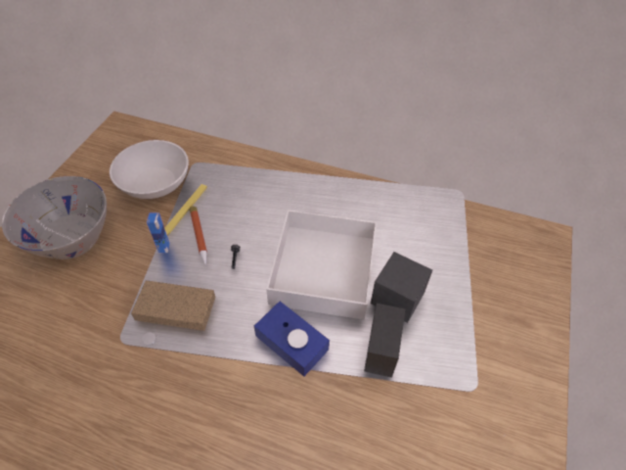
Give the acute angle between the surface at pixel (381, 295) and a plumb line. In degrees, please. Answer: 0°
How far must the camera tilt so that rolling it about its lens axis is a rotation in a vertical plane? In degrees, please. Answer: 52°
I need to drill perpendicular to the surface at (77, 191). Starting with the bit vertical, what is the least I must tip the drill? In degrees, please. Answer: 65°
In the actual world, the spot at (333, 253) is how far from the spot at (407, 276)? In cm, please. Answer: 13.6 cm
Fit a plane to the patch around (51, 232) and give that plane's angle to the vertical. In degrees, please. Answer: 90°
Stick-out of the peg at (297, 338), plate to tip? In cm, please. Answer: 1.0 cm
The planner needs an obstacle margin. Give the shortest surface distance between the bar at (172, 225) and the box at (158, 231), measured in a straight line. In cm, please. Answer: 0.7 cm
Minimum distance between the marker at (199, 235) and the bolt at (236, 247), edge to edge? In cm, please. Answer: 3.5 cm
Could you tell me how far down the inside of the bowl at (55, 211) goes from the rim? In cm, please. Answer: 5.7 cm
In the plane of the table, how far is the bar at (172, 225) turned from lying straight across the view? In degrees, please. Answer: 66°
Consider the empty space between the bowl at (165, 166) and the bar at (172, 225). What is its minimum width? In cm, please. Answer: 2.6 cm
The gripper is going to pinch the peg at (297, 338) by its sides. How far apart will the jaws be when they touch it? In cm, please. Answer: 2.5 cm
